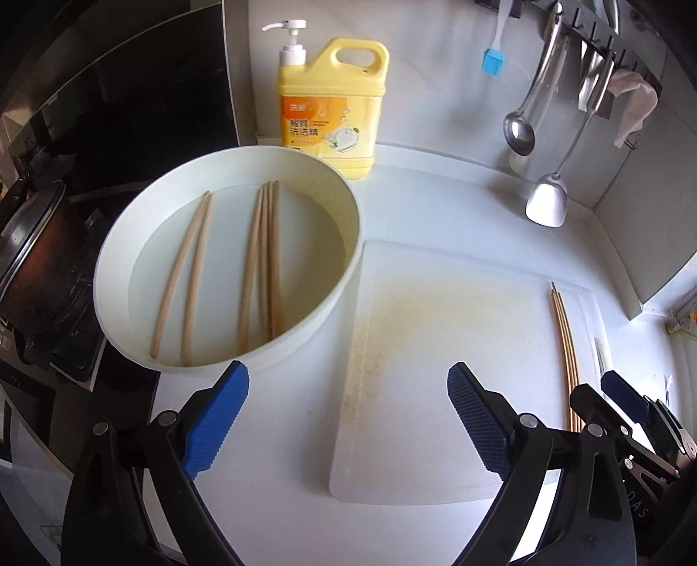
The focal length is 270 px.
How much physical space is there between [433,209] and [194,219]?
33.2cm

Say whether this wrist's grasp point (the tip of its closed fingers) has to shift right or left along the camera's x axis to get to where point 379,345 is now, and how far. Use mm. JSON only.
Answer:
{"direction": "right", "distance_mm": 28}

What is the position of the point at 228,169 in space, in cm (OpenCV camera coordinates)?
(-16.3, -16.5, 30.8)

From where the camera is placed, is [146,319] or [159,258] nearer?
[146,319]

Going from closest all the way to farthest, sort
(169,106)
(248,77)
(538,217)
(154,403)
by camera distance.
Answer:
(154,403)
(169,106)
(248,77)
(538,217)

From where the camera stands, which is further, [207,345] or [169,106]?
[169,106]

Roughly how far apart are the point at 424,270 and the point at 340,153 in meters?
0.20

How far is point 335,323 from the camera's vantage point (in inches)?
10.20

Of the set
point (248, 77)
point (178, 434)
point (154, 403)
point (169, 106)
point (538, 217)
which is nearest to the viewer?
point (178, 434)

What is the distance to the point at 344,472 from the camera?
180 millimetres

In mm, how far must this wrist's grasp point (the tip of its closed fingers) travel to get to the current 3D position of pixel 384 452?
119

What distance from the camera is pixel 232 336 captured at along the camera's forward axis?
0.22 meters

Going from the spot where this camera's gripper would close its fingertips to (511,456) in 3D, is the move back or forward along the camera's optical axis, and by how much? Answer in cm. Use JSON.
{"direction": "back", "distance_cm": 7.4}

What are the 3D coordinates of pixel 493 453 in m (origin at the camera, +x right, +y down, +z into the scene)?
(0.046, 0.052, 0.064)

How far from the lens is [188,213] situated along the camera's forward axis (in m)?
0.30

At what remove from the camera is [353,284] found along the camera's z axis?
283mm

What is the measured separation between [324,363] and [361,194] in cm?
25.1

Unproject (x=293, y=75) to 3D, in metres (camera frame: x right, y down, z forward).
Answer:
(-0.066, -0.261, 0.240)

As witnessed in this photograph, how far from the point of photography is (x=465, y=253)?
0.33m

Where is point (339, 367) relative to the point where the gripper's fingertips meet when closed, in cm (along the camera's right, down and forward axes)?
(-0.8, 3.4, 10.5)

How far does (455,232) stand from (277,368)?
0.940ft

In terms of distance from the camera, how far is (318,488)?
176 mm

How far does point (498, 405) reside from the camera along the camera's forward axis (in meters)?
0.07

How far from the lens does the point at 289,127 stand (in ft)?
1.00

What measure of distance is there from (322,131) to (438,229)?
206 millimetres

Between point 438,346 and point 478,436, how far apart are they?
6.79 inches

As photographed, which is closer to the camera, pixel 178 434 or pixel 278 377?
pixel 178 434
